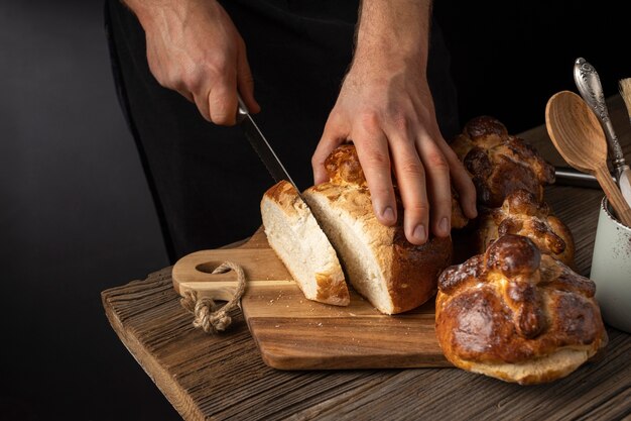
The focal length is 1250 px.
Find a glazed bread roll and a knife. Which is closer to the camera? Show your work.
Glazed bread roll: pixel (518, 315), depth: about 87.3 cm
Knife: pixel (261, 144), depth: about 112.5 cm
Comparison: 87.3 < 112.5
Answer: glazed bread roll
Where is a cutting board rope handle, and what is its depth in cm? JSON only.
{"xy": [209, 304], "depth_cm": 102.8}
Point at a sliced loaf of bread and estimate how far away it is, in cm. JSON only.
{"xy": [374, 241], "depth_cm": 98.9}
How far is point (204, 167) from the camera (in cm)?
135.3
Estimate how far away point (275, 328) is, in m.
0.991
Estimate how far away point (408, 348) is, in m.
0.958
